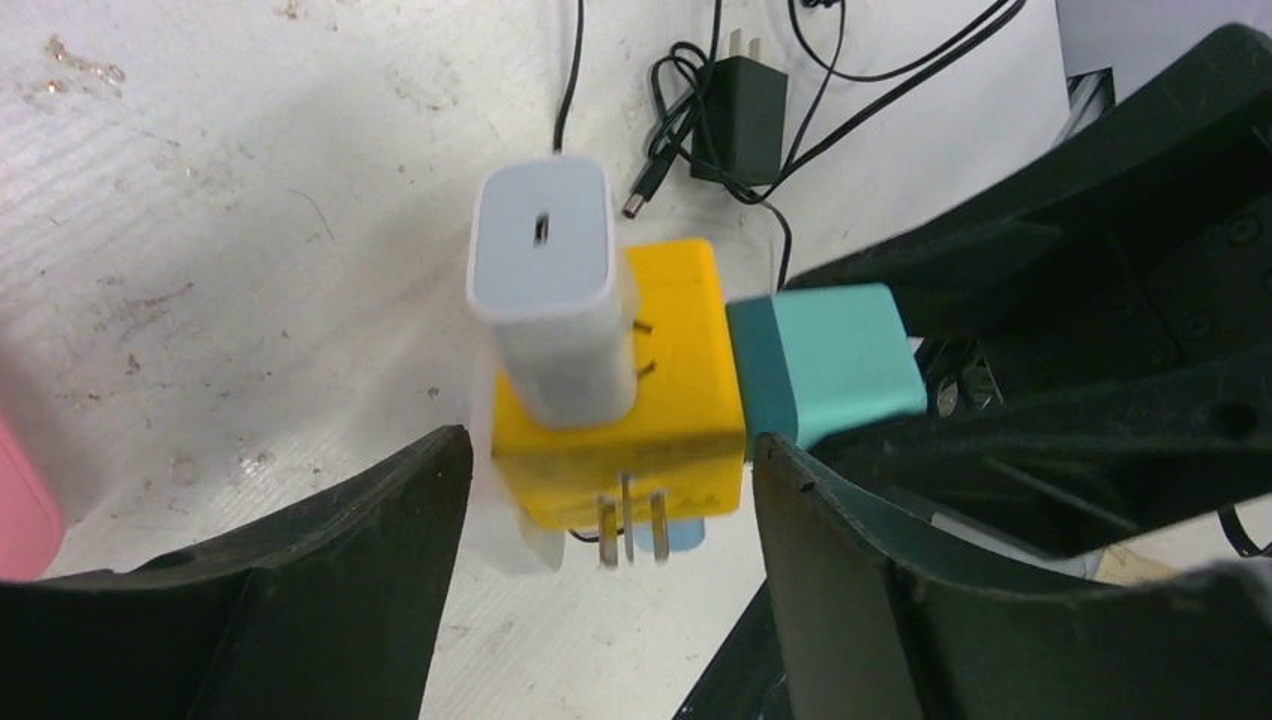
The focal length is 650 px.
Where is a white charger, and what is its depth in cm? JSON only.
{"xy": [554, 299], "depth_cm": 11.3}
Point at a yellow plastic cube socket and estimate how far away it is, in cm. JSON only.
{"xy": [674, 446], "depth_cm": 14.9}
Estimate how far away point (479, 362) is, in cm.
23.9
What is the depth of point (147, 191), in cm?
17.1
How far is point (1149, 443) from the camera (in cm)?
13.3
